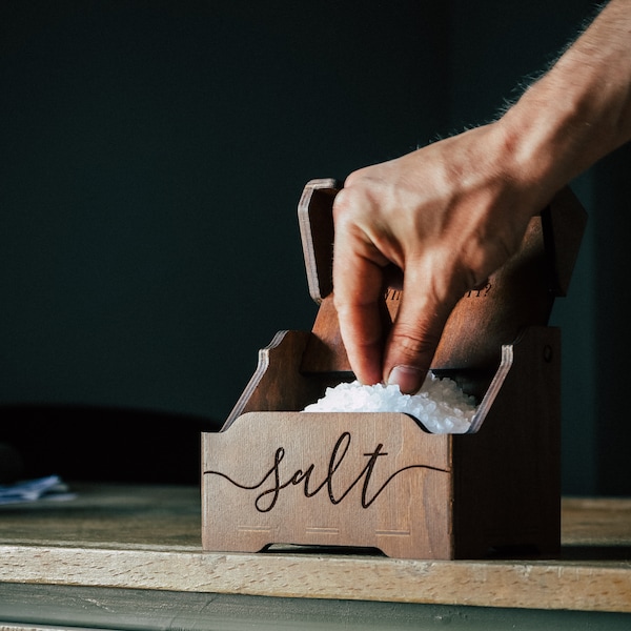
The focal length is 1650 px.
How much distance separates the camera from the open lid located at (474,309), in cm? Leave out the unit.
85.0
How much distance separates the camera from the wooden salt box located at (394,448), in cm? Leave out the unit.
76.0
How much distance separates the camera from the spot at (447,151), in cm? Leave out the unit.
77.7
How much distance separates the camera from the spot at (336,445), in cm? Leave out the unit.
77.5
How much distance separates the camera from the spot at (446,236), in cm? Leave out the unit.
77.8
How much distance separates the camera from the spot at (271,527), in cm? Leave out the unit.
78.6
